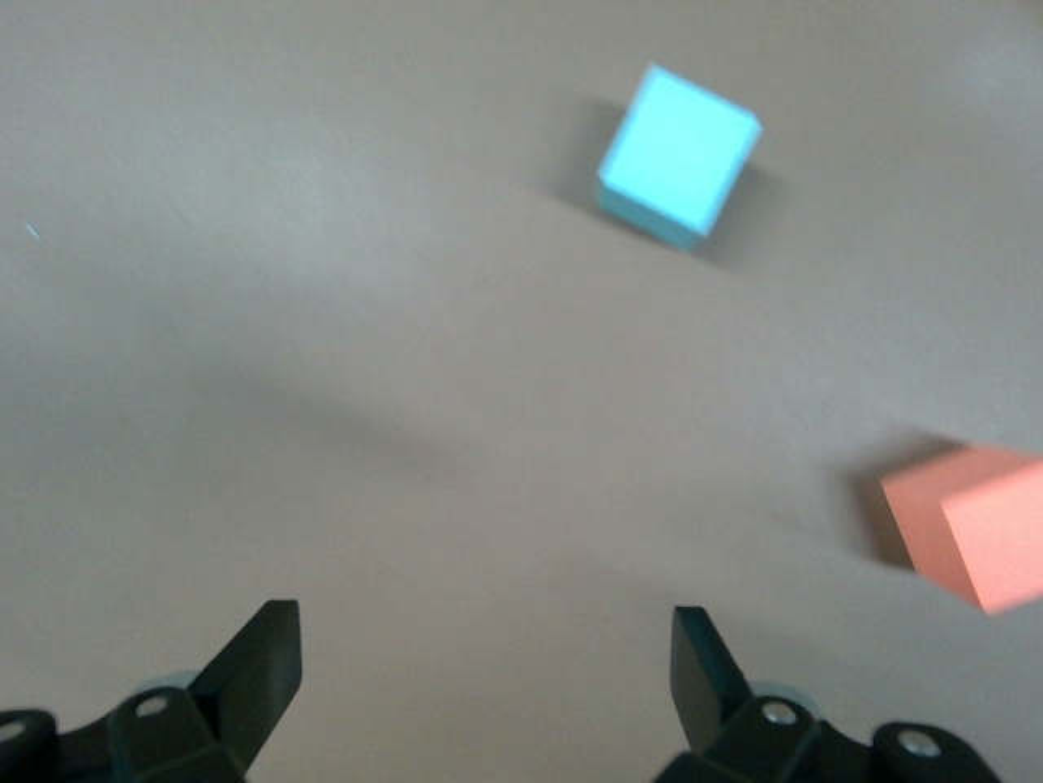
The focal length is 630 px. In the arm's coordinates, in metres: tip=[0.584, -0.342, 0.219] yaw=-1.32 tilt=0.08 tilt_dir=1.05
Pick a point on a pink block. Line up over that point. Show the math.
Pink block: at (968, 506)
Going straight down, the gripper lands at: (531, 488)
Gap right in the image ≈ 0.216 m
Gap up in the image ≈ 0.002 m
Image right, in the arm's axes = (cos(yaw), sin(yaw)) = (cos(-1.32), sin(-1.32)) = (0.248, -0.969)
Image up, in the arm's axes = (-sin(yaw), cos(yaw)) = (0.969, 0.248)
Move = gap right * image right + gap up * image up = 0.216 * (0.248, -0.969) + 0.002 * (0.969, 0.248) = (0.056, -0.209) m
Goal = tip + move = (0.584, -0.342) + (0.056, -0.209) = (0.640, -0.551) m
Length of the move = sqrt(0.056^2 + (-0.209)^2) = 0.216 m
Lined up before the move (within 0.02 m)? 0.216 >= 0.02, so no
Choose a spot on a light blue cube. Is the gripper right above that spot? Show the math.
Light blue cube: at (682, 145)
Going straight down, the gripper lands at: (531, 488)
Gap right in the image ≈ 0.081 m
Gap up in the image ≈ 0.182 m
Image right, in the arm's axes = (cos(yaw), sin(yaw)) = (cos(-1.32), sin(-1.32)) = (0.248, -0.969)
Image up, in the arm's axes = (-sin(yaw), cos(yaw)) = (0.969, 0.248)
Move = gap right * image right + gap up * image up = 0.081 * (0.248, -0.969) + 0.182 * (0.969, 0.248) = (0.196, -0.033) m
Goal = tip + move = (0.584, -0.342) + (0.196, -0.033) = (0.780, -0.375) m
Length of the move = sqrt(0.196^2 + (-0.033)^2) = 0.199 m
Lined up (within 0.02 m)? 0.199 >= 0.02, so no
